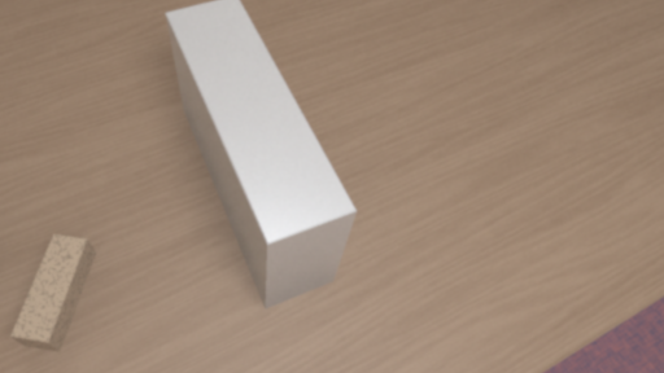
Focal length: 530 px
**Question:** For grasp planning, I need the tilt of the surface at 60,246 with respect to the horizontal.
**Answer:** roughly 0°

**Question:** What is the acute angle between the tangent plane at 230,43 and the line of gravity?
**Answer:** roughly 90°

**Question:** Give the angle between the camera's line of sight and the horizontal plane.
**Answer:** roughly 59°

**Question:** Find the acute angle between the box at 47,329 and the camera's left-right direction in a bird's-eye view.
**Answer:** roughly 84°

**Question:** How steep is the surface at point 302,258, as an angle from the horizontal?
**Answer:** roughly 90°

